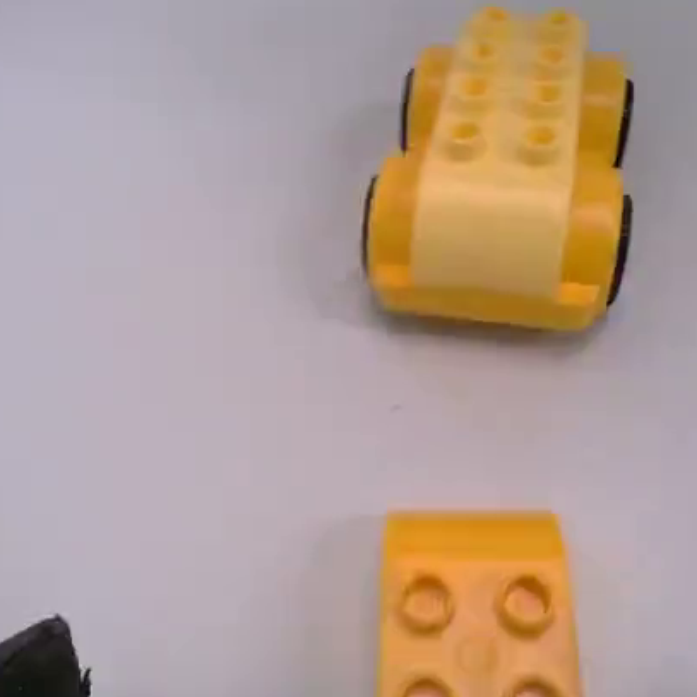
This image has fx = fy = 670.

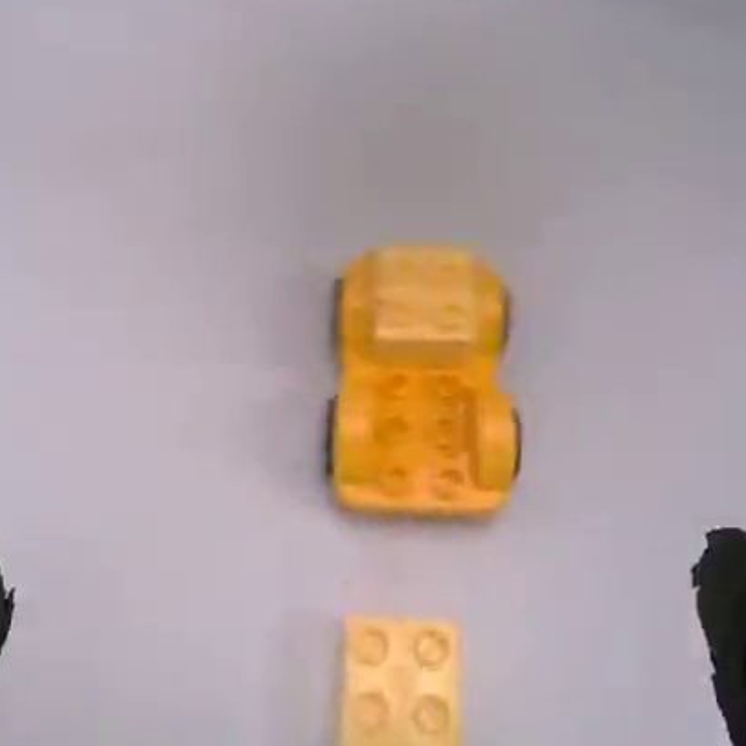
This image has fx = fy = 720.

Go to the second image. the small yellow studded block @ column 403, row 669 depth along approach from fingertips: 2.4 in
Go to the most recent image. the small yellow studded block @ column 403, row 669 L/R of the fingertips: Right
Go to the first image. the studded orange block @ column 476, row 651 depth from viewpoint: 4.0 in
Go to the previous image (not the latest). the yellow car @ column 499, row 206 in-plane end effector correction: Right by 0.8 in, up by 2.0 in
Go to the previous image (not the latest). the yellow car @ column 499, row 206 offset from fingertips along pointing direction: 2.9 in
